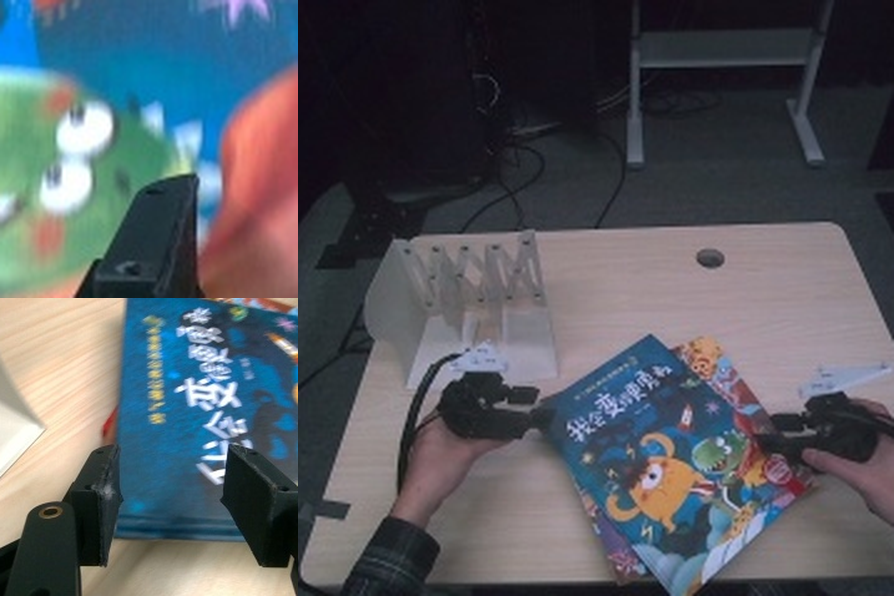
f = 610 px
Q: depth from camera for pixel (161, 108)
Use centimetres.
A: It's roughly 13.2 centimetres from the lens.
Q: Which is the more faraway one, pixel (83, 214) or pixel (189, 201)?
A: Pixel (83, 214).
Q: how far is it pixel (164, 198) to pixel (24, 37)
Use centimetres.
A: Roughly 8.0 centimetres.
